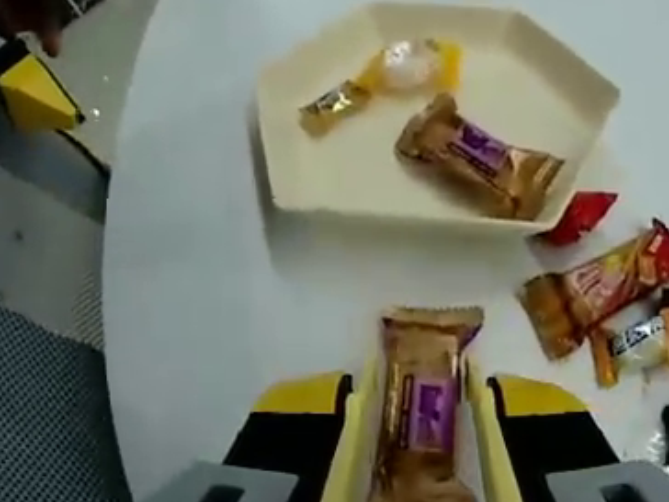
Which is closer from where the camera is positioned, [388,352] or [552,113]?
[388,352]

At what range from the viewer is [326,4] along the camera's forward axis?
345 mm

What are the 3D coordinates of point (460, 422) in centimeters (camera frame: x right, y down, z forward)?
(4.1, 6.1, 12.2)

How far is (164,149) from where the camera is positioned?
0.874ft

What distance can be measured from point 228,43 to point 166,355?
300 mm

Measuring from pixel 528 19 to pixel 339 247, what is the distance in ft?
0.69

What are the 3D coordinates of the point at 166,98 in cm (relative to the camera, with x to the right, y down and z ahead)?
(-15.8, -12.8, 30.8)

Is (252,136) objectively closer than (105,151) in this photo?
Yes

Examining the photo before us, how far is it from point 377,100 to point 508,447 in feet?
0.70

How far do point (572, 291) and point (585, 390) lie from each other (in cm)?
4.3

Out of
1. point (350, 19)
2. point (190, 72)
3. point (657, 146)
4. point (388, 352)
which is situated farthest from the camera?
point (190, 72)

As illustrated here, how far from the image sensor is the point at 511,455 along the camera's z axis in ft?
0.21

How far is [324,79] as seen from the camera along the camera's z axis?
0.25 meters

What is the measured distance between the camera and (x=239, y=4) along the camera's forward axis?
398 mm

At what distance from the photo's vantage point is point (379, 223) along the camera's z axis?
188 mm

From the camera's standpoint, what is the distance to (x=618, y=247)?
0.462ft

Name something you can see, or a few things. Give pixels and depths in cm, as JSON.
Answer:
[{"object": "purple label", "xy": [427, 410], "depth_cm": 12.2}, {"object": "tray", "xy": [559, 89], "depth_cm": 20.1}, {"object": "scattered snacks", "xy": [660, 319], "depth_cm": 11.7}]

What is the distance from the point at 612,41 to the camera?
23.7 centimetres
